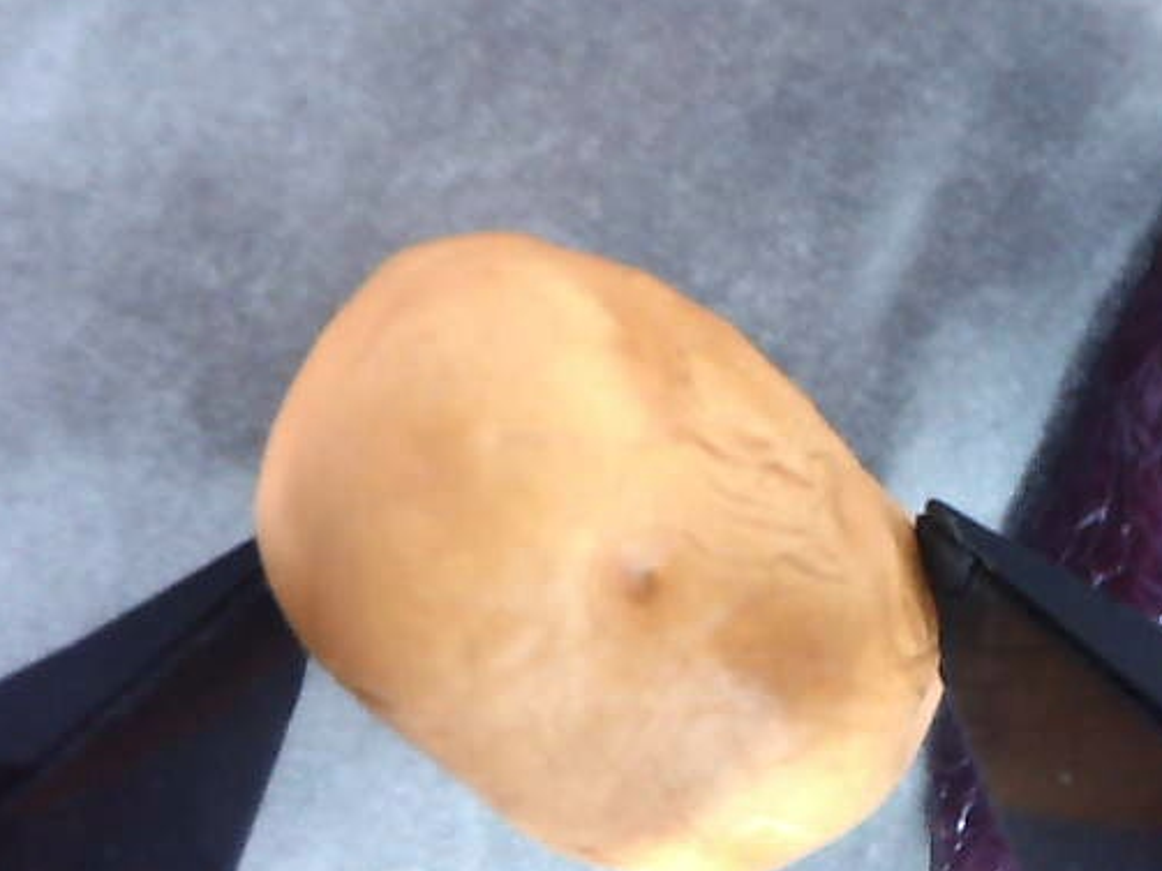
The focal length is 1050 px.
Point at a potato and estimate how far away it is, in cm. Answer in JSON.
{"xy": [564, 527], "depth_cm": 9.8}
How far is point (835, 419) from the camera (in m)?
0.164
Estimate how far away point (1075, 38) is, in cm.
16.4
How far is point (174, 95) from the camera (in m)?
0.127
